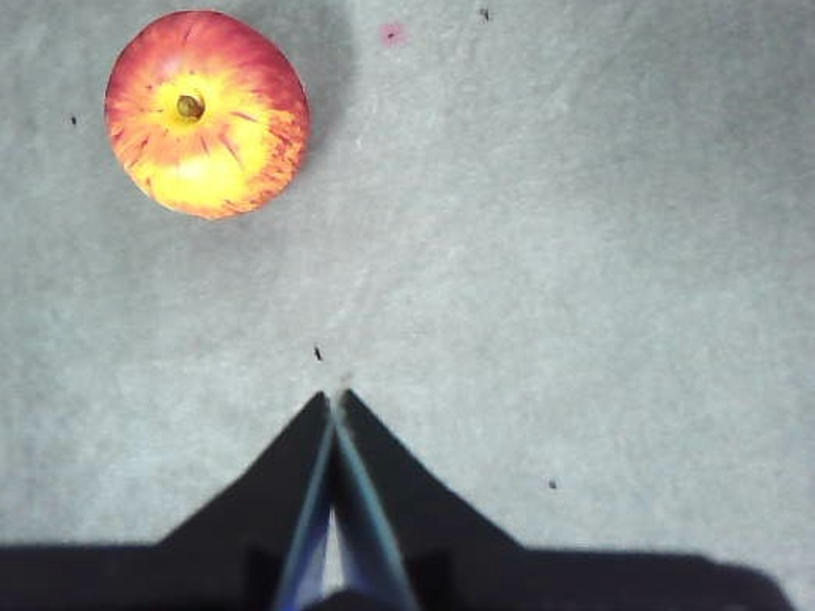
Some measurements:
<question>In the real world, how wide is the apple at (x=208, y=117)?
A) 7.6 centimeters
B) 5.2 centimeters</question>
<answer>A)</answer>
